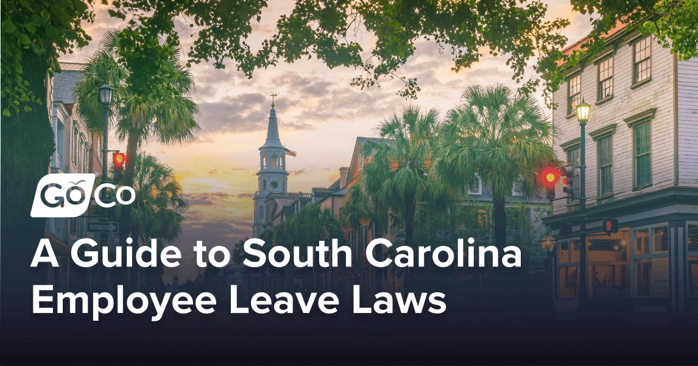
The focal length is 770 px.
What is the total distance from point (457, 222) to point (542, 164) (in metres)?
19.0

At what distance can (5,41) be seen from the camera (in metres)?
12.0

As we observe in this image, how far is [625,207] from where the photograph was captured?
27578 mm

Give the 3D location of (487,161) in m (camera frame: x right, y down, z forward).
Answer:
(5.38, -0.82, 30.05)

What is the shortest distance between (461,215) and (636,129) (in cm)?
2135

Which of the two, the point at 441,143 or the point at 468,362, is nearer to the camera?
the point at 468,362

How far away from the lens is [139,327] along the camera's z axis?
20.4 metres

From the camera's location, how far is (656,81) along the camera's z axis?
2638 centimetres

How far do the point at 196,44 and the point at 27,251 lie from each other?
5064 mm

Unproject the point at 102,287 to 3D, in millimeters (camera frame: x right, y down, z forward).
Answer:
(-10551, 4447, 33125)

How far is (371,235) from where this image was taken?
6256 cm

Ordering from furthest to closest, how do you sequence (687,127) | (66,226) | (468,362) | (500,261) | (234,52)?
(66,226) → (500,261) → (687,127) → (234,52) → (468,362)

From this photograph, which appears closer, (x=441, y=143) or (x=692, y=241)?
(x=692, y=241)

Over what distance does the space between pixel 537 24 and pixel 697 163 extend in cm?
1187

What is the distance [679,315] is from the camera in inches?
960

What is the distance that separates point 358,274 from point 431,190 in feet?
97.7

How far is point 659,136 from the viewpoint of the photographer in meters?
26.0

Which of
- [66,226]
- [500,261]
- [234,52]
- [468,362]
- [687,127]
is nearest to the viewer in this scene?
[468,362]

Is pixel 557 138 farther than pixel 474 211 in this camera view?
No

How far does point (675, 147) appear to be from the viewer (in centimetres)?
2522

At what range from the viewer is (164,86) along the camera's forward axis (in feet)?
54.6

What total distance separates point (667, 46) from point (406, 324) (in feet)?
36.0

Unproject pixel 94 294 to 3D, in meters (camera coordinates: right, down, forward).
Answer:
(-5.65, 2.47, 17.19)
